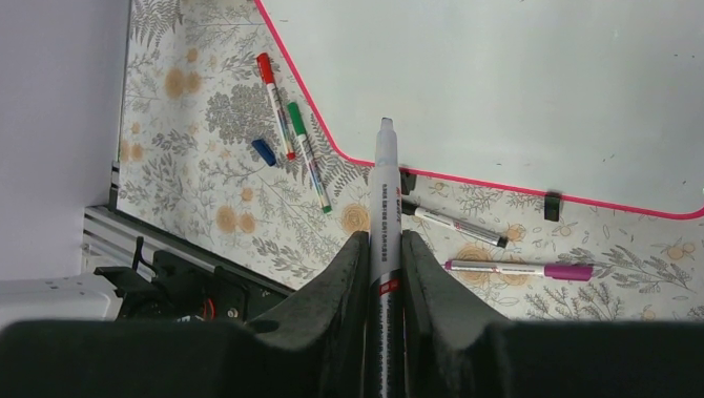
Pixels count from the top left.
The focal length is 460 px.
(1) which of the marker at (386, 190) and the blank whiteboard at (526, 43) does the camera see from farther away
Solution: When the marker at (386, 190) and the blank whiteboard at (526, 43) are compared by camera distance, the farther is the blank whiteboard.
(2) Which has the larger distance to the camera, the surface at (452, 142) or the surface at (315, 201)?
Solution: Between the surface at (452, 142) and the surface at (315, 201), the one lying at greater depth is the surface at (315, 201).
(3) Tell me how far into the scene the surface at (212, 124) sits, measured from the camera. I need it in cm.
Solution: From the viewpoint of this photo, the surface at (212, 124) is 65.3 centimetres away.
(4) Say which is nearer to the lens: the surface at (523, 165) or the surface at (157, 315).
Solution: Between the surface at (523, 165) and the surface at (157, 315), the one closer to the camera is the surface at (523, 165).
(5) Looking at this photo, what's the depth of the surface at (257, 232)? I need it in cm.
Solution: The surface at (257, 232) has a depth from the camera of 62.5 centimetres.
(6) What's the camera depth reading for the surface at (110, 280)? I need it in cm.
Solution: The surface at (110, 280) lies at roughly 57.5 centimetres from the camera.
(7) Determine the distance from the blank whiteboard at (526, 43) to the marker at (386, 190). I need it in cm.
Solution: The blank whiteboard at (526, 43) and the marker at (386, 190) sit about 20.4 centimetres from each other.
